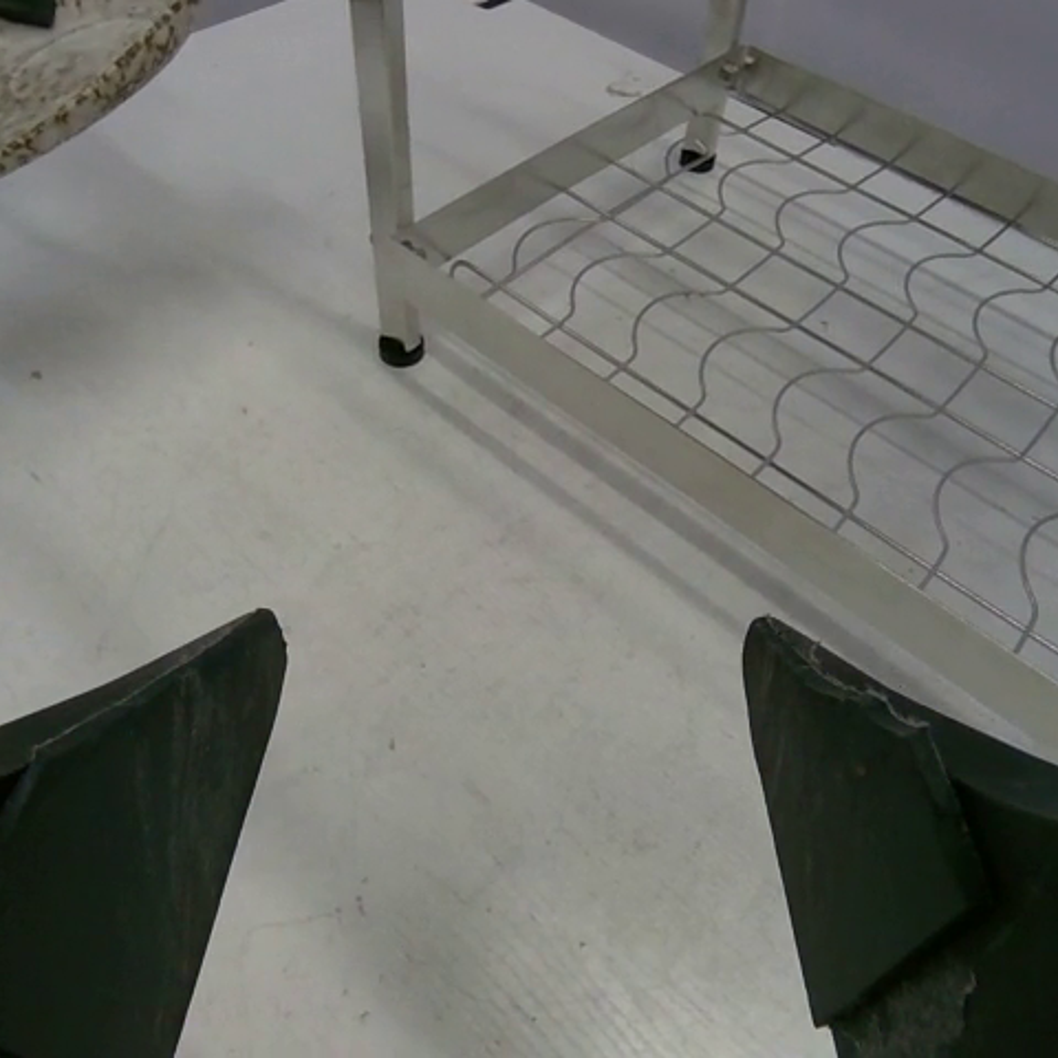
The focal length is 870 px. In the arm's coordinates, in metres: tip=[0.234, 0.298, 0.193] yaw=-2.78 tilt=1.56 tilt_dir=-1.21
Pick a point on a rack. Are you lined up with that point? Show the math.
Rack: pixel (951, 384)
Where the gripper would land if it went straight down: (502, 920)
Error right in the image ≈ 0.226 m
Error up in the image ≈ 0.270 m
Image right, in the arm's axes = (cos(yaw), sin(yaw)) = (cos(-2.78), sin(-2.78)) = (-0.935, -0.354)
Image up, in the arm's axes = (-sin(yaw), cos(yaw)) = (0.354, -0.935)
Move = error right × image right + error up × image up = 0.226 × (-0.935, -0.354) + 0.270 × (0.354, -0.935) = (-0.116, -0.332) m
Target = tip + move = (0.234, 0.298) + (-0.116, -0.332) = (0.118, -0.034) m
Distance to move = √((-0.116)² + (-0.332)²) = 0.352 m
Lined up (within 0.02 m)? 0.352 ≥ 0.02, so no
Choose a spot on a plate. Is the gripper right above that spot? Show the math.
Plate: pixel (9, 89)
Where the gripper would land if it went straight down: (502, 920)
Error right in the image ≈ -0.201 m
Error up in the image ≈ 0.258 m
Image right, in the arm's axes = (cos(yaw), sin(yaw)) = (cos(-2.78), sin(-2.78)) = (-0.935, -0.354)
Image up, in the arm's axes = (-sin(yaw), cos(yaw)) = (0.354, -0.935)
Move = error right × image right + error up × image up = -0.201 × (-0.935, -0.354) + 0.258 × (0.354, -0.935) = (0.279, -0.170) m
Target = tip + move = (0.234, 0.298) + (0.279, -0.170) = (0.513, 0.128) m
Distance to move = √(0.279² + (-0.170)²) = 0.327 m
Lined up (within 0.02 m)? 0.327 ≥ 0.02, so no
